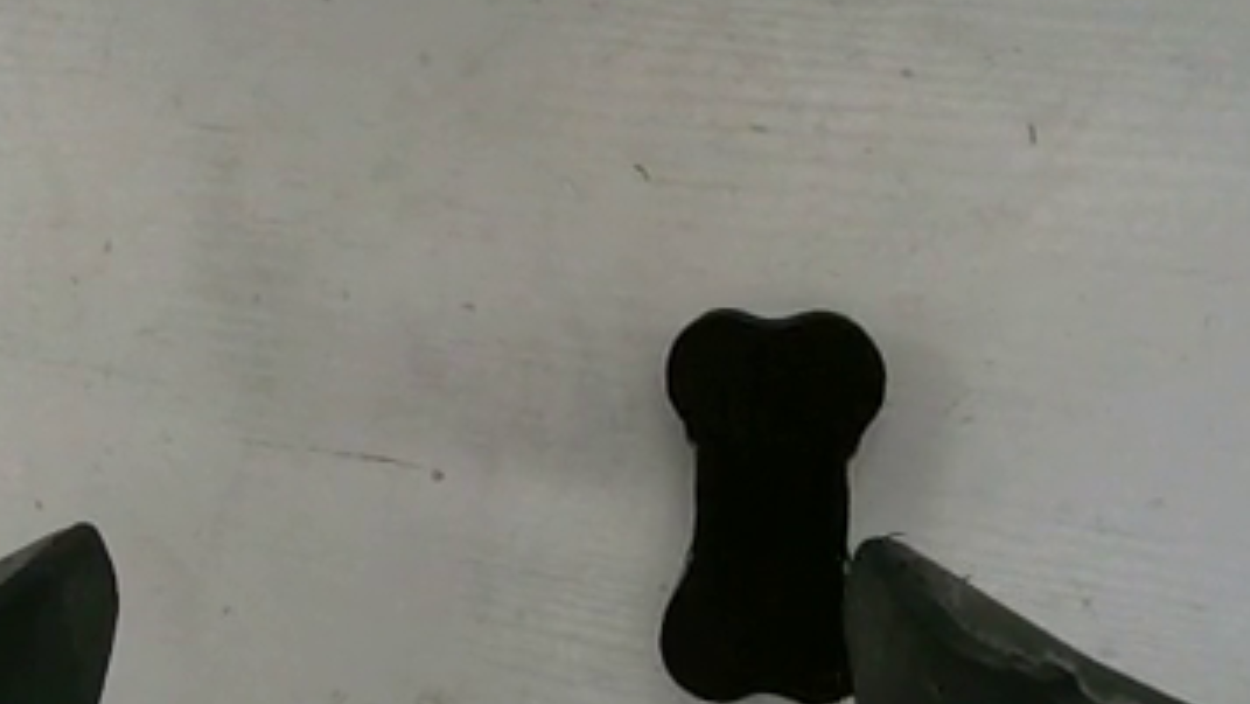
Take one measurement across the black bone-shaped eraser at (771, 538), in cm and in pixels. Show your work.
Actual size ≈ 6.8 cm
Endpoints: (767, 690), (777, 319)
Apparent size = √((777 − 767)² + (690 − 319)²) = 371 px
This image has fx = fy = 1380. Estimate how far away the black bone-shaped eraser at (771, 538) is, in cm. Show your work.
Distance = focal length × actual size ÷ apparent size = 1380 × 6.8 ÷ 371 = 25.3 cm
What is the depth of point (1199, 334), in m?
0.252
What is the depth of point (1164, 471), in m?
0.255
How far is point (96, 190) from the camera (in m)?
0.290
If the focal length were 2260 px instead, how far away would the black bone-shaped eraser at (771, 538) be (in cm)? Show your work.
Distance = focal length × actual size ÷ apparent size = 2260 × 6.8 ÷ 371 = 41.4 cm
